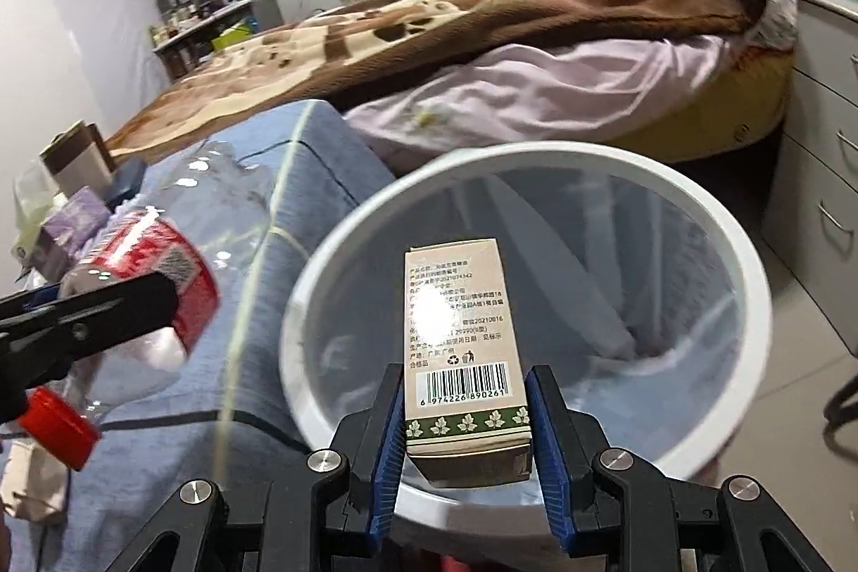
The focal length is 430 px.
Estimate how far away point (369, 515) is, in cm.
6.8
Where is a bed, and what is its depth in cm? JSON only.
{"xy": [509, 38], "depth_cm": 60.0}
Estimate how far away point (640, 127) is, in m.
0.60
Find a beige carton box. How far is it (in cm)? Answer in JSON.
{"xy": [456, 340], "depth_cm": 11.5}
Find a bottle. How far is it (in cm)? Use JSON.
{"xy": [193, 304], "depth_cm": 13.5}
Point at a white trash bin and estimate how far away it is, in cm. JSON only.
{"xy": [748, 298], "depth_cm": 16.0}
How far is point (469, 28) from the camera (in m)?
0.59
